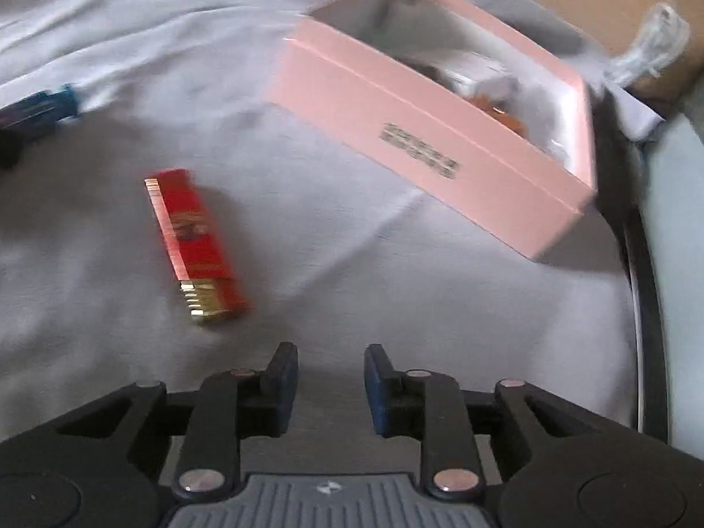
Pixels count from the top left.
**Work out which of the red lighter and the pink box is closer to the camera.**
red lighter

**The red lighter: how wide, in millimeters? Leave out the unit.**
22

